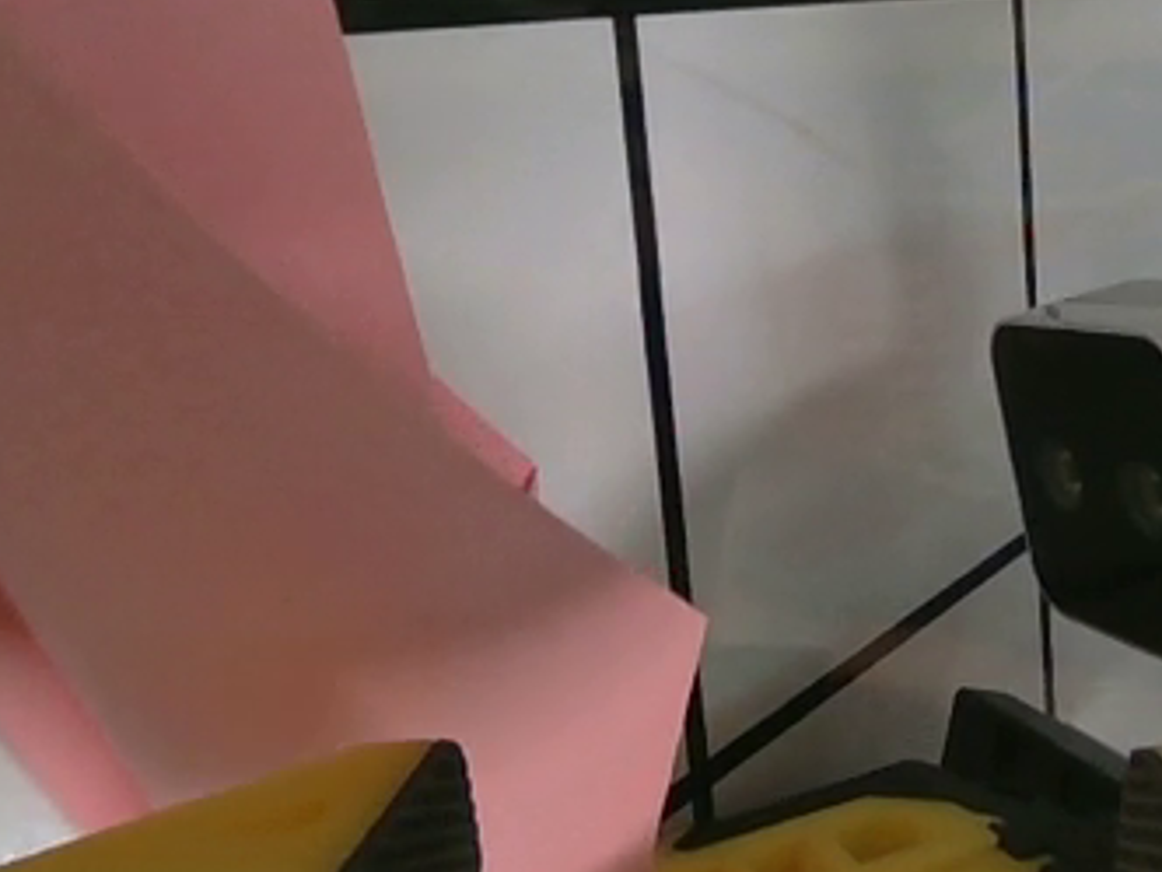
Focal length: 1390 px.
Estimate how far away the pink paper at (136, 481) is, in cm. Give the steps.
Physical span ≈ 3.2 cm
Endpoints: (22, 610), (294, 304)
Span in pixels = √((294 − 22)² + (610 − 304)²) = 409 px
Depth = focal length × physical span / span in pixels = 1390 × 3.2 / 409 = 10.9 cm
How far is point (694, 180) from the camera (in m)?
0.174
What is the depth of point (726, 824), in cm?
18.2
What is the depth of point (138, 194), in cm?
11.2
